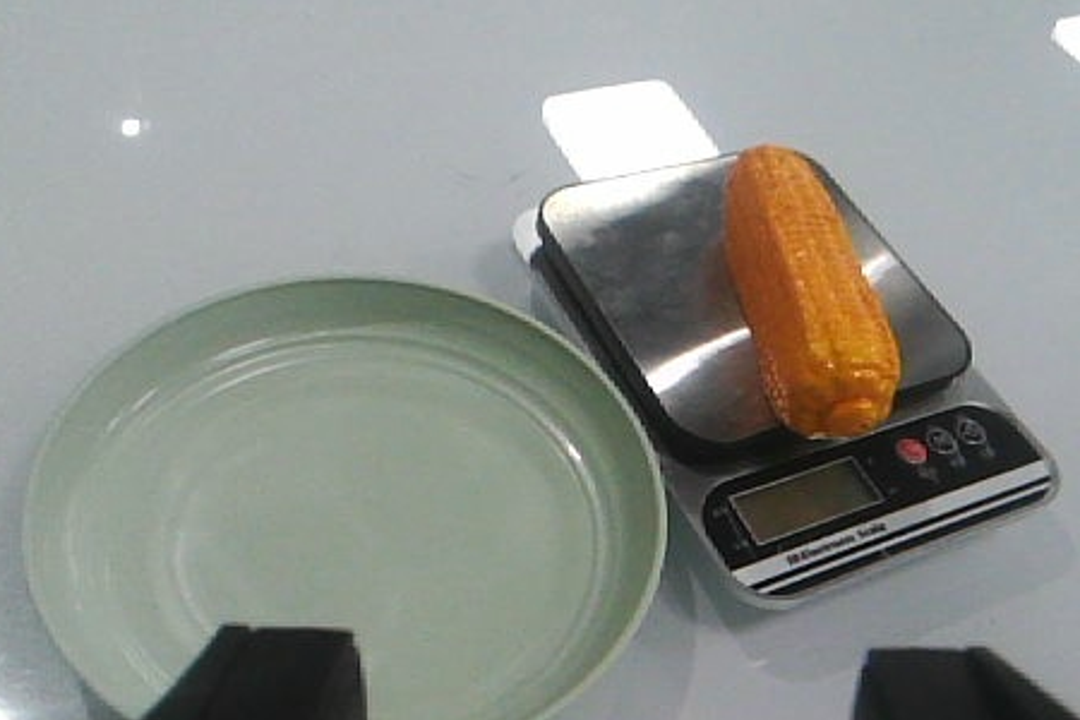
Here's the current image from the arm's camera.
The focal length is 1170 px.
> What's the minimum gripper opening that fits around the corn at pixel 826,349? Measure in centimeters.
Approx. 4.4 centimeters.
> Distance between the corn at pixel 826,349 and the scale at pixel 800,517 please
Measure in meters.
Approx. 0.061 meters.
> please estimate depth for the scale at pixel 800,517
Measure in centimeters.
Approx. 41.0 centimeters.
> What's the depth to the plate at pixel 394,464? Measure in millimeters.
Approx. 415 millimeters.
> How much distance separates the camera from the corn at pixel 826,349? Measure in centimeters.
Approx. 38.8 centimeters.
